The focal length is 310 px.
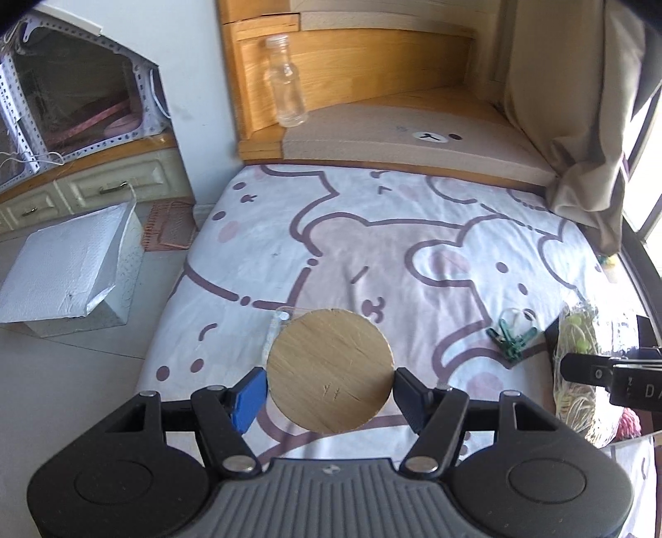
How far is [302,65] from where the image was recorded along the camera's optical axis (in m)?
0.465

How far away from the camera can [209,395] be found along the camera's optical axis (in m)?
0.096

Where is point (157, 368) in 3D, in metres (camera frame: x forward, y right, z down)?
(0.314, -0.201, 0.077)

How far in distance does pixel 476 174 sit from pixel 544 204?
0.167 metres

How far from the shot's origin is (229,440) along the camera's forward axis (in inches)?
2.75

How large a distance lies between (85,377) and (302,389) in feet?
1.953

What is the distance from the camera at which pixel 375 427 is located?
278 mm

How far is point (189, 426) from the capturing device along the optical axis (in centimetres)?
9.0

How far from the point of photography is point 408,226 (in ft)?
1.437

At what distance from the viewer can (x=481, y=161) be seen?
478 millimetres

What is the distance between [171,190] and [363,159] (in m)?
0.470

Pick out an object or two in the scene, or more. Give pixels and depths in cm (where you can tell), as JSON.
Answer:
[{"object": "silver foil box", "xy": [71, 272], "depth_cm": 44.2}, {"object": "bear cushion", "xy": [414, 135], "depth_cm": 49.9}, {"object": "bear-print bedsheet", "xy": [414, 231], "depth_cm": 43.1}, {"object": "round wooden disc", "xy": [329, 371], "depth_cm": 14.9}, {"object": "curtain", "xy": [579, 124]}, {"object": "clear glass bottle", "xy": [285, 83]}]

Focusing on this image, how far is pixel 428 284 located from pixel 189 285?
12.27 inches

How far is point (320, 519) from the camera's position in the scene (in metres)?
0.045

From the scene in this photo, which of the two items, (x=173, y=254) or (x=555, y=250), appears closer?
(x=555, y=250)

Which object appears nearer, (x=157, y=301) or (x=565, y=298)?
(x=565, y=298)

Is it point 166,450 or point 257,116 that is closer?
point 166,450

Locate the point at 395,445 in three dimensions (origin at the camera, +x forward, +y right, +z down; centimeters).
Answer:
(26.8, 6.2, 13.6)
